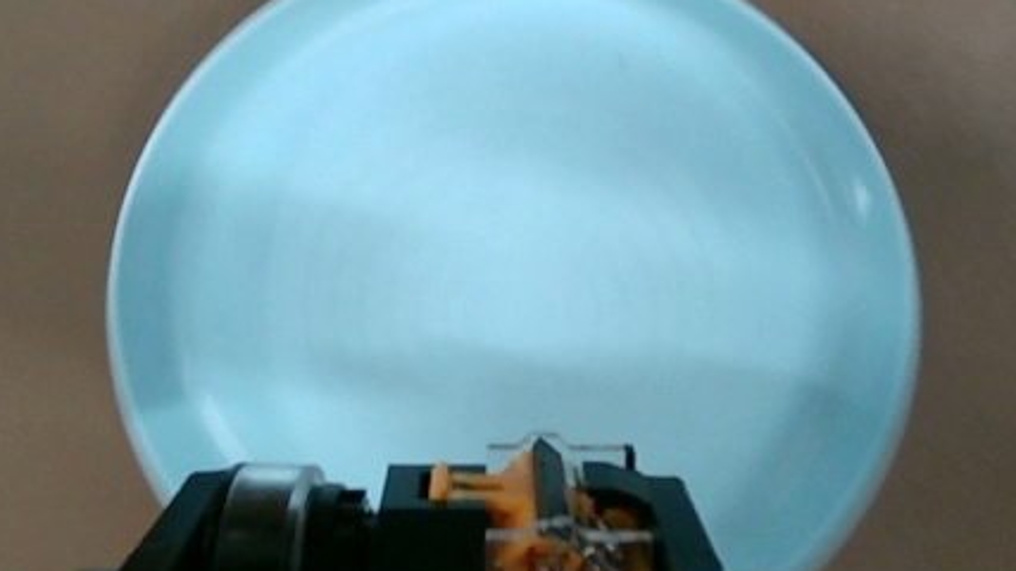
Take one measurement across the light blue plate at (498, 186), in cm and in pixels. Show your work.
True size ≈ 18.0 cm
Opposite edges: (131, 185), (914, 287)
Apparent size = √((914 − 131)² + (287 − 185)²) = 790 px
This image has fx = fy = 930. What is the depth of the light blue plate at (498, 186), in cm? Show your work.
Distance from the camera = focal length × true size / apparent size = 930 × 18.0 / 790 = 21.2 cm
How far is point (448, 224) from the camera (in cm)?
22.2
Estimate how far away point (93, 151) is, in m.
0.23
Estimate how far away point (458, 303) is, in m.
0.23
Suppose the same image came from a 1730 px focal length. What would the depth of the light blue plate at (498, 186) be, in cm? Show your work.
Distance from the camera = focal length × true size / apparent size = 1730 × 18.0 / 790 = 39.4 cm
